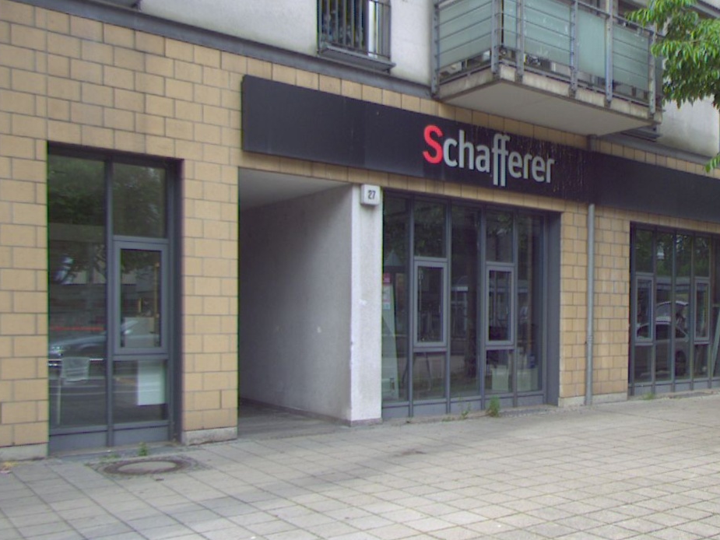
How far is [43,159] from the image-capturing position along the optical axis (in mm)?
8356

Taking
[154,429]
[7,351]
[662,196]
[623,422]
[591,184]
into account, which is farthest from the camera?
[662,196]

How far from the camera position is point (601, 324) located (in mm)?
12162

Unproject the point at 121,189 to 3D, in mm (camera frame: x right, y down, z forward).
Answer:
(-3152, -1023, 11155)

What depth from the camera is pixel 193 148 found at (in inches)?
346

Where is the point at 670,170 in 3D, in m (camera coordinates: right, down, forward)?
(5.40, -1.70, 13.01)

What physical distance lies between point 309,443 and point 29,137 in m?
3.98

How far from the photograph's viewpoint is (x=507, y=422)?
986 centimetres

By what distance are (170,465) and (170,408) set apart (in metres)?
1.49

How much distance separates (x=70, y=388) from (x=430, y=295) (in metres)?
12.1

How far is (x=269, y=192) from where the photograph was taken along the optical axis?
1102cm

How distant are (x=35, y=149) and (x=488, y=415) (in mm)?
6348

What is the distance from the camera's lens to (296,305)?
1115 cm

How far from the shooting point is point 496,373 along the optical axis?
1450cm

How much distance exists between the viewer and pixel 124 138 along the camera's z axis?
8.42 metres

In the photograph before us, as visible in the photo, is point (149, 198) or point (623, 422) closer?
point (623, 422)

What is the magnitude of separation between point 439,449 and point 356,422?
1879 millimetres

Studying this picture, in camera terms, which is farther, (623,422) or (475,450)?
(623,422)

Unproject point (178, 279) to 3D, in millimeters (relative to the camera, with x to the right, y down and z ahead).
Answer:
(-1953, 119, 8910)

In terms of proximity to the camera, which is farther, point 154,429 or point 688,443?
point 154,429

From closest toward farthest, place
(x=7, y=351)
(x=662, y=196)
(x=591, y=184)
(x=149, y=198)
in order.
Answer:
(x=7, y=351)
(x=149, y=198)
(x=591, y=184)
(x=662, y=196)

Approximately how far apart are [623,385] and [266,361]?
5811mm

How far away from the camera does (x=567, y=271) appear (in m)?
11.8
